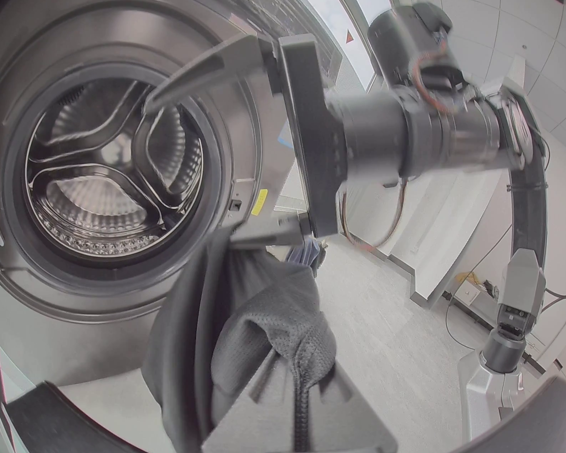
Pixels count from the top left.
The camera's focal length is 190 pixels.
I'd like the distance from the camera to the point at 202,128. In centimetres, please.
22.4 centimetres
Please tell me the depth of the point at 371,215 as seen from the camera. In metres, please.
2.083 metres
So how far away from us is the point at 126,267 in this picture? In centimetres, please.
27.2 centimetres
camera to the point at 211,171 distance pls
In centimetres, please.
27.2 centimetres
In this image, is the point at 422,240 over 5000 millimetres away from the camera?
no
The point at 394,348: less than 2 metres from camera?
yes
